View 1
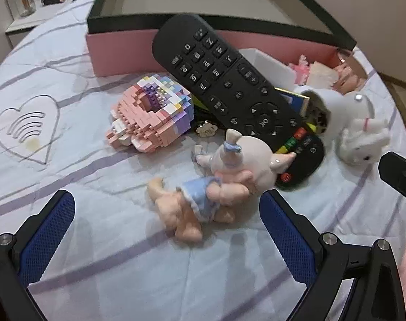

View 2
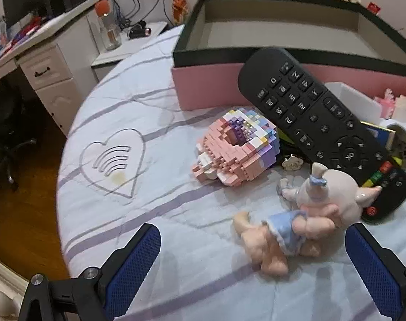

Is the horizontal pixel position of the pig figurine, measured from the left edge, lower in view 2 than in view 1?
No

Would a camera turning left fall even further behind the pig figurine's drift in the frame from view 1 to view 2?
Yes

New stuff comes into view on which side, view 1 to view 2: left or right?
Left

